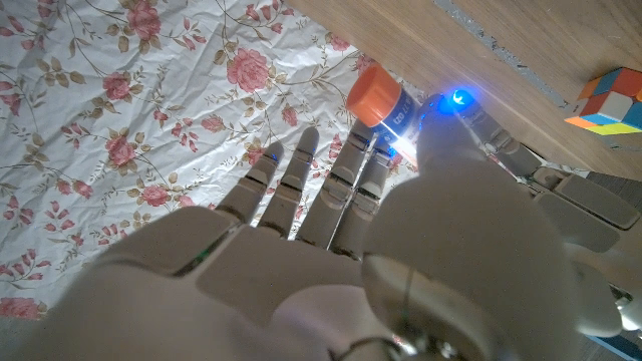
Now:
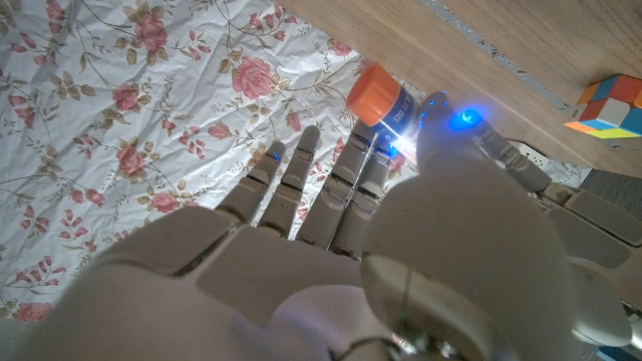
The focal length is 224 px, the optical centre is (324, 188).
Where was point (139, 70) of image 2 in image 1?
[131, 58]
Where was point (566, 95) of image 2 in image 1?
[566, 91]
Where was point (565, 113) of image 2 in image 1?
[564, 111]
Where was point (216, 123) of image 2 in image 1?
[210, 116]
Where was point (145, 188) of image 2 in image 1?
[136, 180]
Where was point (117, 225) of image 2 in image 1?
[106, 218]
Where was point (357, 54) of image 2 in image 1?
[356, 49]
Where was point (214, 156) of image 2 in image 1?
[207, 150]
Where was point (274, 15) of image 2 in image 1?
[271, 7]
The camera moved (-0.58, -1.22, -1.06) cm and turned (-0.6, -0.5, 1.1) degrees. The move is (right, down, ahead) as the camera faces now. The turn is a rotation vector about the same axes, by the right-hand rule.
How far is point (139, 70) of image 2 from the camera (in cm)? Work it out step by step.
Same point in image 1: (131, 58)
Lens distortion: small, but non-square pixels can throw off triangulation
Depth ≈ 43.5 cm
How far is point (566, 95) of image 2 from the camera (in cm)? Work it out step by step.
Same point in image 1: (566, 91)
Lens distortion: small, but non-square pixels can throw off triangulation
Depth ≈ 33.0 cm
